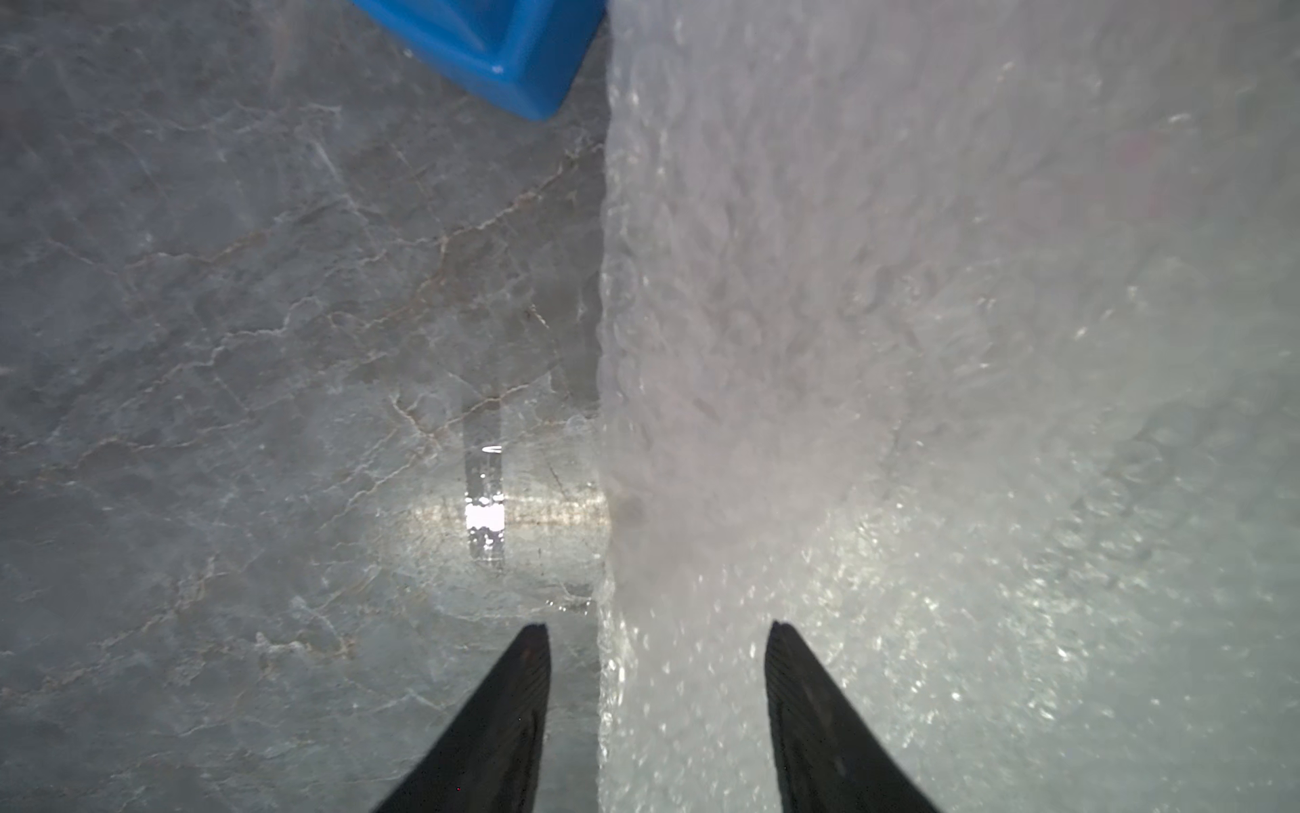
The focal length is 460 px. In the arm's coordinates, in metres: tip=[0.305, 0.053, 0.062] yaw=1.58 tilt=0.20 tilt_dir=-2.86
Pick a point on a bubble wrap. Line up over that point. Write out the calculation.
Bubble wrap: pixel (915, 351)
Going straight down, the gripper lands at: (664, 524)
Offset right in the image ≈ 0.065 m
Offset up in the image ≈ 0.053 m
Image right, in the arm's axes = (cos(yaw), sin(yaw)) = (cos(1.58), sin(1.58)) = (-0.009, 1.000)
Image up, in the arm's axes = (-sin(yaw), cos(yaw)) = (-1.000, -0.009)
Move = offset right · image right + offset up · image up = 0.065 · (-0.009, 1.000) + 0.053 · (-1.000, -0.009) = (-0.054, 0.065) m
New position = tip + move = (0.305, 0.053) + (-0.054, 0.065) = (0.251, 0.118) m
Distance to move = √((-0.054)² + 0.065²) = 0.085 m
Lined up to begin with (within 0.02 m)? 0.085 ≥ 0.02, so no
